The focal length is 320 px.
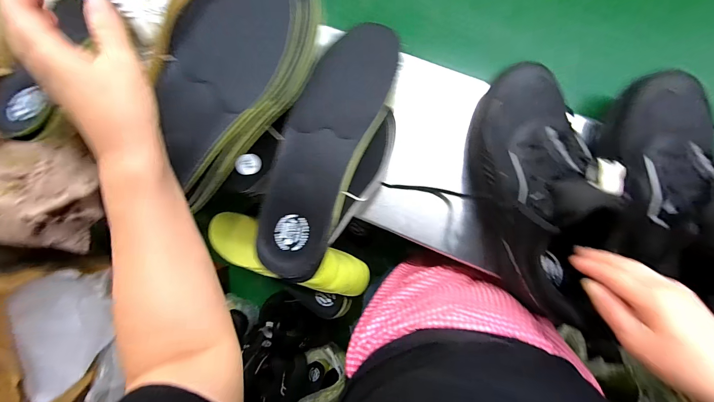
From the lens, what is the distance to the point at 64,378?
986mm

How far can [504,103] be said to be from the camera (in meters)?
0.368

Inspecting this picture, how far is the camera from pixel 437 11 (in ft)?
1.575

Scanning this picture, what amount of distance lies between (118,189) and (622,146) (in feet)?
1.621

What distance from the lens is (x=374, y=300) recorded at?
457 mm

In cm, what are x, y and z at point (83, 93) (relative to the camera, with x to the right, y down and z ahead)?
(-17.3, -6.8, 19.9)

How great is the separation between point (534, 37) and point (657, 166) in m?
0.235

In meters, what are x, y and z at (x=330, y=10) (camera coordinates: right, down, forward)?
(-0.039, -0.285, 0.472)

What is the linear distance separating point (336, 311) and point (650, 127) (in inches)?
21.40

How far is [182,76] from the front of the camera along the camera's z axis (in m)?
0.337

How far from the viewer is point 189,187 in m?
0.336

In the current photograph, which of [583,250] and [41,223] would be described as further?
[41,223]

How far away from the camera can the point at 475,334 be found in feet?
1.056

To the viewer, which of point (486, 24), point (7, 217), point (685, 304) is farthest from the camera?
point (7, 217)

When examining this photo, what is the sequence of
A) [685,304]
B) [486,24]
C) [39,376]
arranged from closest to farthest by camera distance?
[685,304]
[486,24]
[39,376]

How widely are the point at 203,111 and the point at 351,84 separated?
0.168 meters

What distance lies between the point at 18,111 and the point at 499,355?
0.574m

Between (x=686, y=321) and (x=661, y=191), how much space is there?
14.9 cm

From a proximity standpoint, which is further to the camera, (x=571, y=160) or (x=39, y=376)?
(x=39, y=376)

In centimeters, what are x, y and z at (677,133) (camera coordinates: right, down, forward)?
(32.4, -6.8, 31.9)

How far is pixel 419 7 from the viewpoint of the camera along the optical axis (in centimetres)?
48.2

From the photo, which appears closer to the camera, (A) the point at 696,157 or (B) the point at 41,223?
(A) the point at 696,157

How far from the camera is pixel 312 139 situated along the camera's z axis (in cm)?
36.1
